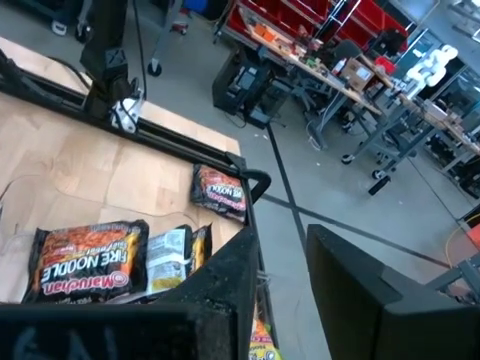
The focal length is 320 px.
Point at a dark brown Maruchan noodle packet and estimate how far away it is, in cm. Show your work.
Pixel: (86, 266)
Endpoints: (29, 268), (143, 259)
Apparent size = sqrt((143 - 29)**2 + (268 - 259)**2) = 114 px
True size ~ 14.5 cm
Distance = focal length * true size / apparent size = 320 * 14.5 / 114 = 40.7 cm
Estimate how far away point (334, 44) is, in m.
3.672
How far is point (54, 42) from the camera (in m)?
2.286
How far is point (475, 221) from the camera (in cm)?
455.7
